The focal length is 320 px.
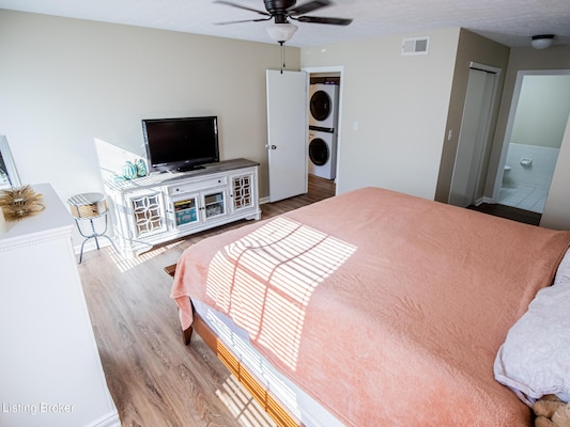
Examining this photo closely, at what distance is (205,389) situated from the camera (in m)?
1.92

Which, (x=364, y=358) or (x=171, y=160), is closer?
(x=364, y=358)

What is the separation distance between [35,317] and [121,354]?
36.9 inches

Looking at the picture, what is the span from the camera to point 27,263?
133 centimetres

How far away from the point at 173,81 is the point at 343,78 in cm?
216

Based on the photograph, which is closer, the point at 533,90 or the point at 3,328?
the point at 3,328

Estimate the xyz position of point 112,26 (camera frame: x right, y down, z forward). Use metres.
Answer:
(-1.65, -1.82, 3.20)

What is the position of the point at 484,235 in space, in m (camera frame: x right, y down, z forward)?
(1.34, 0.15, 2.05)

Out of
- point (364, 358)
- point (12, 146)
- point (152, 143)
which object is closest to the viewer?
point (364, 358)

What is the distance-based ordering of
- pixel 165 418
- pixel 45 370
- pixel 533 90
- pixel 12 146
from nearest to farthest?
pixel 45 370 → pixel 165 418 → pixel 12 146 → pixel 533 90

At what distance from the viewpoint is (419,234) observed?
2.09 m

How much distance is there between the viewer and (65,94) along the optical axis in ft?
10.2

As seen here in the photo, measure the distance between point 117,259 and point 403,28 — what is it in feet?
12.4

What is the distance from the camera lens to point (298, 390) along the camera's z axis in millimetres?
1490

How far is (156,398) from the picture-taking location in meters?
1.87

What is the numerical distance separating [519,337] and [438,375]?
309 mm

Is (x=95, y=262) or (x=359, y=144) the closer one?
(x=95, y=262)

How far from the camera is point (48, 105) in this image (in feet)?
10.0

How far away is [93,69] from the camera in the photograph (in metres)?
3.19

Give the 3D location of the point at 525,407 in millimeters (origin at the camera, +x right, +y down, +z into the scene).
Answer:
(758, 611, 957)

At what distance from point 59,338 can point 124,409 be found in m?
0.64

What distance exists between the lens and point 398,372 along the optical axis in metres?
1.14

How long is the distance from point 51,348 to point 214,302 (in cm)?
74
